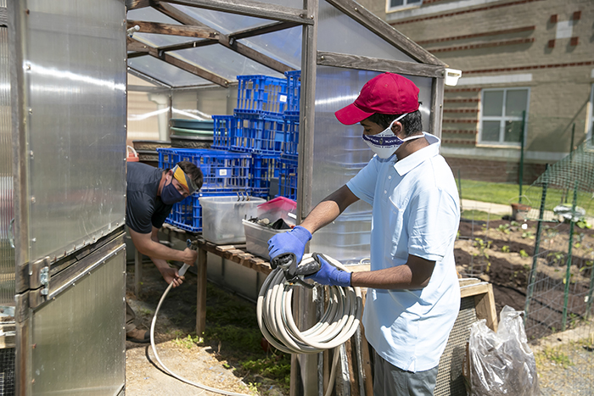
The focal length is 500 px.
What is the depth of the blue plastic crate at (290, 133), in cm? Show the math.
Opposite edges: (291, 111), (290, 155)
Physical size ≈ 39.1 cm
Size in the image = √((291 − 290)² + (155 − 111)²) = 44 px
Depth = focal length × physical size / size in the image = 500 × 39.1 / 44 = 444.3 cm
